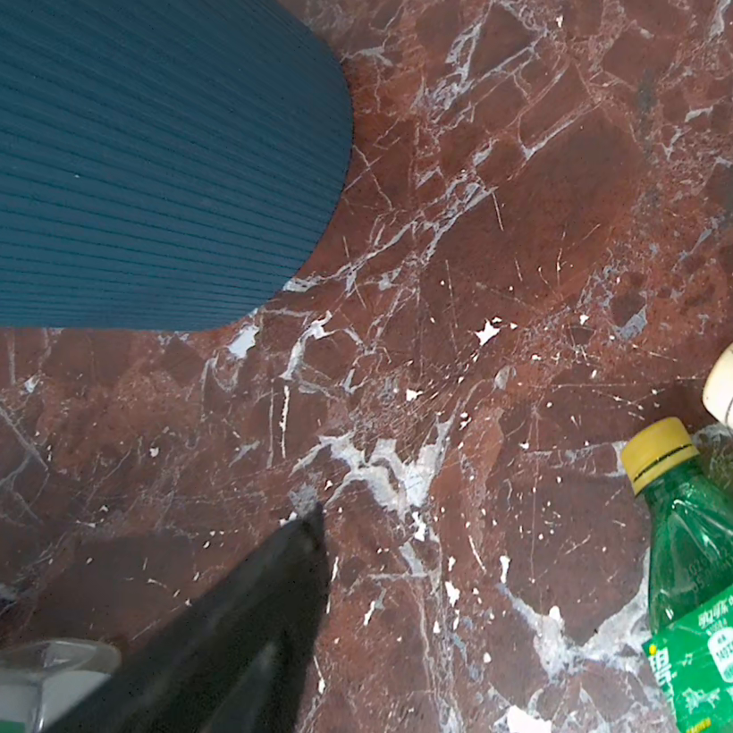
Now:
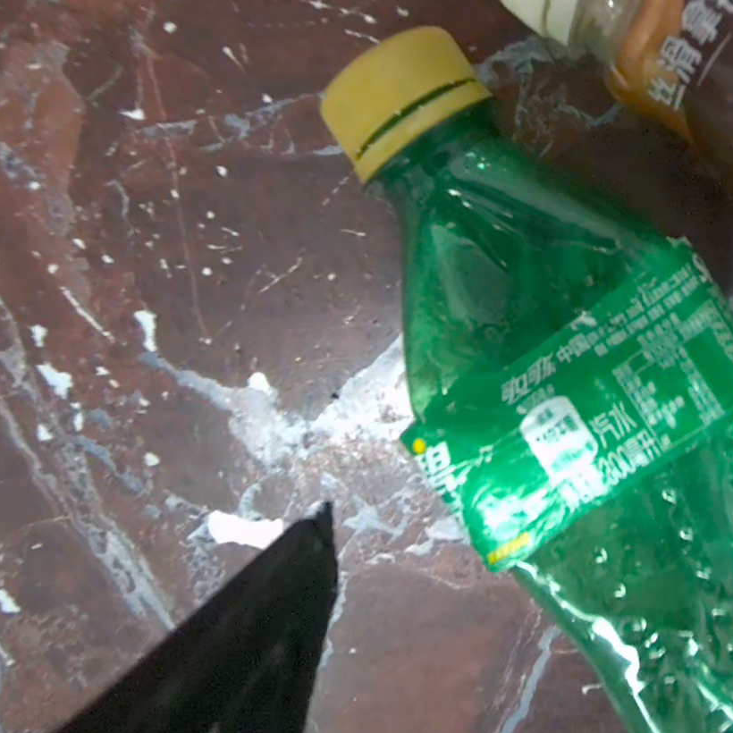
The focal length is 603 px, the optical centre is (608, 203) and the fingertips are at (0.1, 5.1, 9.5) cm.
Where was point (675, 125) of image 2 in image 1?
out of view
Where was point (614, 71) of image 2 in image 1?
out of view
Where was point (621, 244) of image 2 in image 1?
out of view
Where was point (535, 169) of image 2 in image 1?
[721, 495]
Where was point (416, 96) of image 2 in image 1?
[665, 452]
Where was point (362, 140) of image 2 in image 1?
[638, 471]
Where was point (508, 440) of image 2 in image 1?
[701, 651]
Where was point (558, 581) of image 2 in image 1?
out of view
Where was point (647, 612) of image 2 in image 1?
out of view
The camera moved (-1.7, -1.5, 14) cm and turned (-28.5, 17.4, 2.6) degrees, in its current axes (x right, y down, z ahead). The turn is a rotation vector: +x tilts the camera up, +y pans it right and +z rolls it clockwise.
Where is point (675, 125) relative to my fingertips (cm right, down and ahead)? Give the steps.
In image 1: out of view, so can't triangulate
Depth ≈ 11.1 cm
Right of the camera = (x - centre x) × depth / focal length = (675 - 608) × 11.1 / 603 = 1.2 cm
Down from the camera = (y - centre y) × depth / focal length = (125 - 203) × 11.1 / 603 = -1.4 cm
From the fingertips = (right, down, depth) - fingertips = (1.2, -1.4, 11.1) - (0.1, 5.1, 9.5) = (1.1, -6.5, 1.6) cm
Between the fingers? no
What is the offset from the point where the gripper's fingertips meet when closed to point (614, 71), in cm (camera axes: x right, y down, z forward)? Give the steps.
In image 1: out of view, so can't triangulate
Depth ≈ 10.8 cm
Right of the camera ≈ 0.1 cm
Down from the camera ≈ -2.2 cm
From the fingertips = (right, down, depth) - fingertips = (0.1, -2.2, 10.8) - (0.1, 5.1, 9.5) = (0.0, -7.3, 1.3) cm
Between the fingers? no
